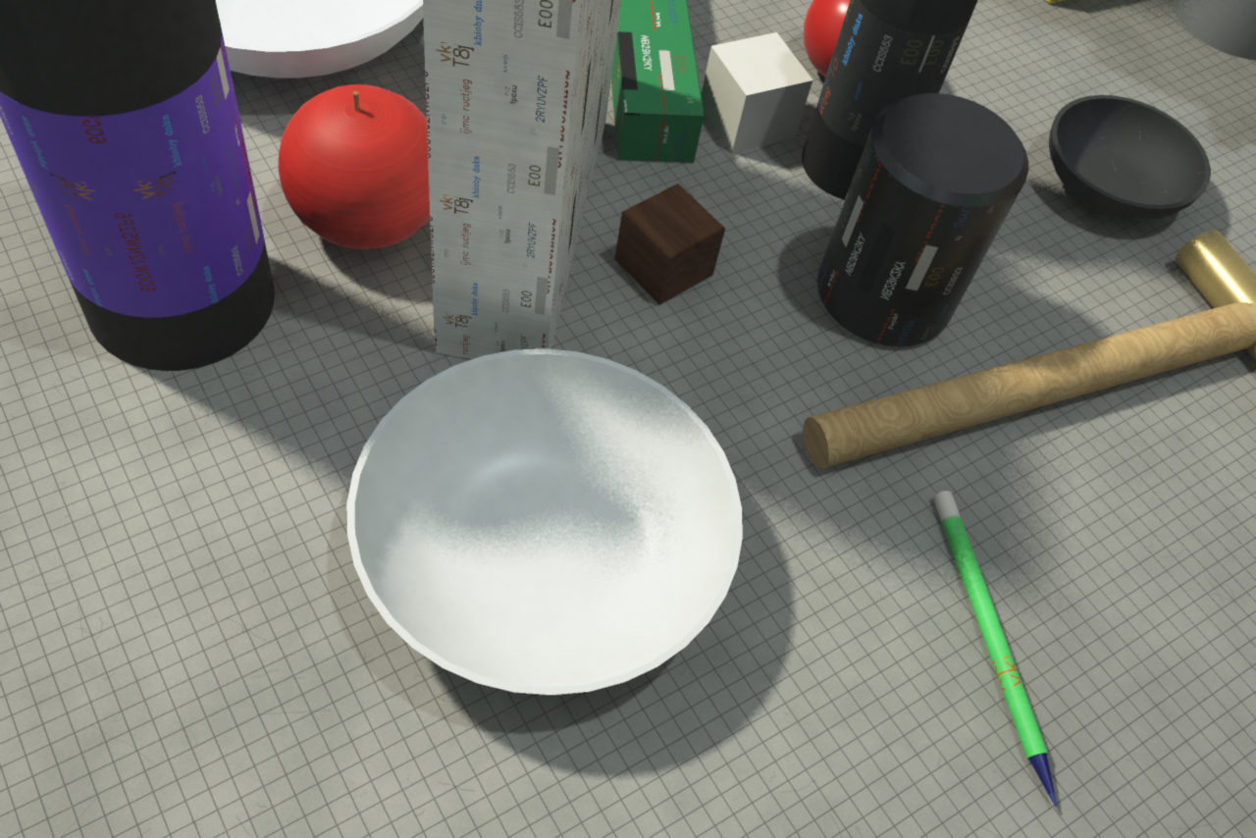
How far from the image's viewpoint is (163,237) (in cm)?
48.1

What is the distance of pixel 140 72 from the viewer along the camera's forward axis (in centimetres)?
41.7

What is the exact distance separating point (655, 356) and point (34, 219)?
1.051ft

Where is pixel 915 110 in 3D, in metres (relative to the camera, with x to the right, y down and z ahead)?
(0.134, -0.144, 0.548)

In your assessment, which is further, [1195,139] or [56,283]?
[1195,139]

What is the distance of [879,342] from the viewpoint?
60.4cm

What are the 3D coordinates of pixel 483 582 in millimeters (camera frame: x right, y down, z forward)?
(-62, 70, 504)

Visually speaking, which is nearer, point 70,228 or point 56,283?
point 70,228

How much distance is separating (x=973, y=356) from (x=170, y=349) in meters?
0.397

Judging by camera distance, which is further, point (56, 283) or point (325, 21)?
point (325, 21)

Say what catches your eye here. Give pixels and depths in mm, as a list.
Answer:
- bowl (545,521): 524 mm

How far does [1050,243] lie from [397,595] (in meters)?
0.420

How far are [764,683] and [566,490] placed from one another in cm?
12.3

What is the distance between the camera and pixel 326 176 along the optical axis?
549 mm

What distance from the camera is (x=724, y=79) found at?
0.660 m

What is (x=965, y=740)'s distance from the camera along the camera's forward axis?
1.619 ft

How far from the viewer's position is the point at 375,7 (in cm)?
70.5

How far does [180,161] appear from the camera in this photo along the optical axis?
0.456 m
